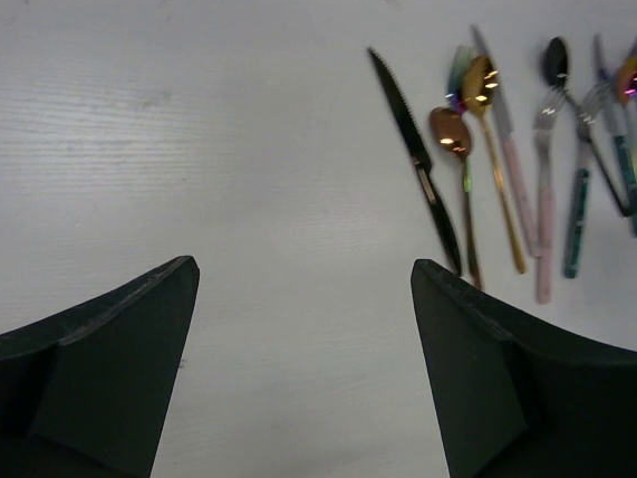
Is the black knife near 420,160 sitting left or right of the fingertips? right
For this image, determine the depth of the black knife near 420,160. (Unit: centimeters) Number only. 38.4
